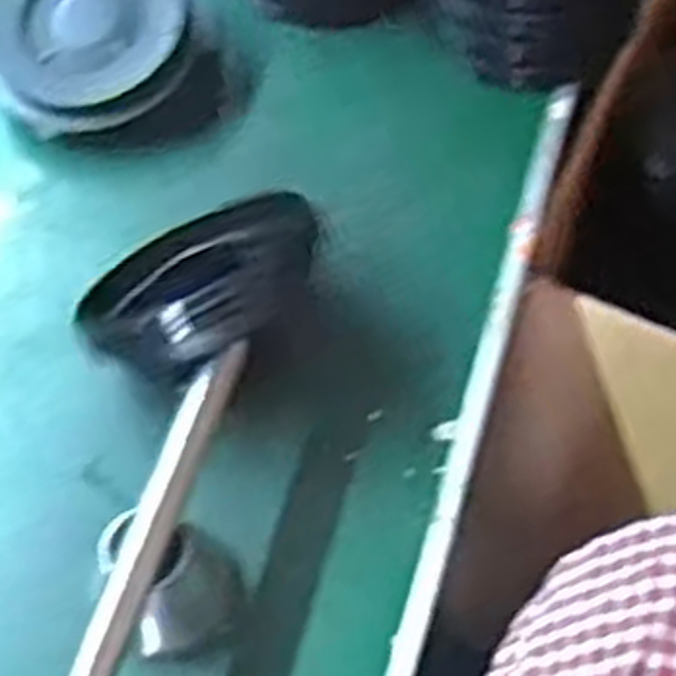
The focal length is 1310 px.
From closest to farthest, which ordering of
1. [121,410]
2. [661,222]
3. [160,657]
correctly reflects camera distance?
[160,657]
[121,410]
[661,222]

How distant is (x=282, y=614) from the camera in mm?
590

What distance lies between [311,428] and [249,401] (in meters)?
0.03

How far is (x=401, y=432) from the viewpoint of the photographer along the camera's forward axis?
0.62 meters

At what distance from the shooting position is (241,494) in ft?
1.97

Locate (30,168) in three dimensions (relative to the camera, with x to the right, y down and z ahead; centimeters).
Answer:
(-16.4, -9.1, 70.3)

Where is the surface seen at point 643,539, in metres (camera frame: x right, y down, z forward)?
(0.120, 0.079, 0.509)

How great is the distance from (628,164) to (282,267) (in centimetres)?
24.3

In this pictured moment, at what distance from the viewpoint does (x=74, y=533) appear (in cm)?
60.5

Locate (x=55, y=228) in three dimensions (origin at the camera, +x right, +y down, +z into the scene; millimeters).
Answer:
(-147, -57, 687)

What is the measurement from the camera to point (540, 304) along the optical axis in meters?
0.69

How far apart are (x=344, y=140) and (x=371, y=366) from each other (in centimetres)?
15.1

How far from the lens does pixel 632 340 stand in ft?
2.22

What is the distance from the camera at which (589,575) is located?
516mm

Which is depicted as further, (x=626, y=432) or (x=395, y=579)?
(x=626, y=432)

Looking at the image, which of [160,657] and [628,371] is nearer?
[160,657]

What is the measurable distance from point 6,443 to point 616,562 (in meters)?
0.30

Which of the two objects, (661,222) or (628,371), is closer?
(628,371)

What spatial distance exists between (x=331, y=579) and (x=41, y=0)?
35.3cm

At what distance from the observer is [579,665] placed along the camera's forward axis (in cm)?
47.6

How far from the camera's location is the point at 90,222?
0.69 metres

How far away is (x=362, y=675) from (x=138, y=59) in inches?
13.56

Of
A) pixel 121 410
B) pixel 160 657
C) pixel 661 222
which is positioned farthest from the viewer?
pixel 661 222
